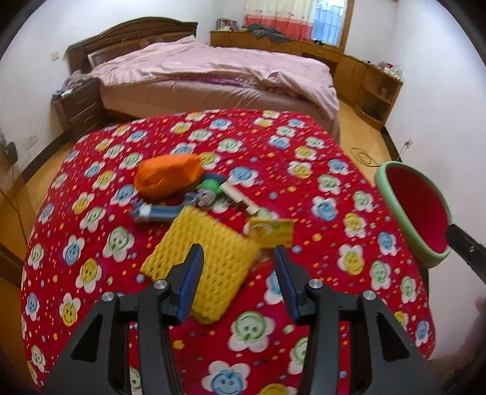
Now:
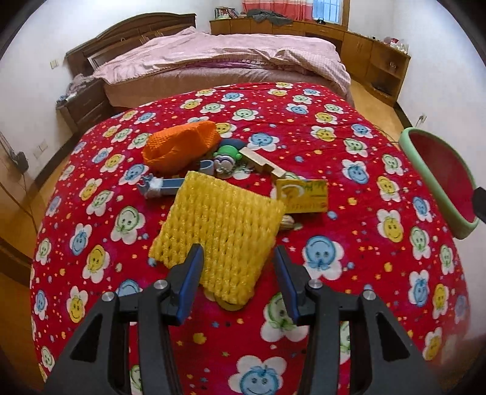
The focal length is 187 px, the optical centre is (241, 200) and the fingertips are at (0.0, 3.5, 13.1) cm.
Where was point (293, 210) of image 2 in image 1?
[261, 245]
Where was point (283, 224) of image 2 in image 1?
[252, 256]
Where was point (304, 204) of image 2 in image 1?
[271, 241]
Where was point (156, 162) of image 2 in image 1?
[146, 190]
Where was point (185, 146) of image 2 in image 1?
[172, 179]
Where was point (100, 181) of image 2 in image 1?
[92, 197]
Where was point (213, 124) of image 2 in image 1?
[199, 158]
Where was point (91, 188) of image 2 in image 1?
[83, 203]
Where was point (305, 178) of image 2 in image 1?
[276, 216]
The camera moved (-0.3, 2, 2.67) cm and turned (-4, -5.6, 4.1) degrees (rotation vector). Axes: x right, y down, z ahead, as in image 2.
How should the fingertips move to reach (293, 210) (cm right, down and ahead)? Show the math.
Same point in image 1: (261, 245)
Lens distortion: small
With the camera's turn undone = (261, 245) rotated by (4, 5.6, -4.1) degrees = (282, 230)
Parallax in y = 230 - 210 = 20 px
Pixels from centre = 230 - 200 = 30 px
Depth = (focal length × move down - pixels from centre × move ahead) / parallax = (187 × 2 - 30 × 2.67) / 20 = (374 - 80.1) / 20 = 293.9 / 20 = 14.7 cm
Right of the camera ≈ 4.3 cm
Down from the camera ≈ 0.8 cm
Offset = (right, down, depth) - fingertips = (4.3, 0.8, 14.7) - (0.0, 3.5, 13.1) = (4.3, -2.7, 1.6) cm
Between the fingers? no
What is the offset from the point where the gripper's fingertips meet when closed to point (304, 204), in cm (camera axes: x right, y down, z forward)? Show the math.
Same point in image 1: (271, 241)
Lens distortion: small
With the camera's turn undone = (271, 241) rotated by (4, 5.6, -4.1) degrees = (292, 225)
Parallax in y = 225 - 204 = 21 px
Pixels from centre = 225 - 200 = 25 px
Depth = (focal length × move down - pixels from centre × move ahead) / parallax = (187 × 2 - 25 × 2.67) / 21 = (374 - 66.75) / 21 = 307.25 / 21 = 14.6 cm
Right of the camera ≈ 5.2 cm
Down from the camera ≈ 0.3 cm
Offset = (right, down, depth) - fingertips = (5.2, 0.3, 14.6) - (0.0, 3.5, 13.1) = (5.2, -3.2, 1.5) cm
Between the fingers? no
